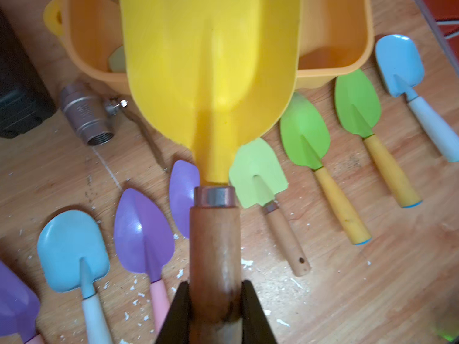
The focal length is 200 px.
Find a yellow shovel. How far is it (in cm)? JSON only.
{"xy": [209, 63], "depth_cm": 9.4}
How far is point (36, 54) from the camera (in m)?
0.277
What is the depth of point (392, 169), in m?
0.285
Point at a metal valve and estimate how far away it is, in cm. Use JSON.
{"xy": [86, 113], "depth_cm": 23.4}
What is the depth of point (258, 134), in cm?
9.5
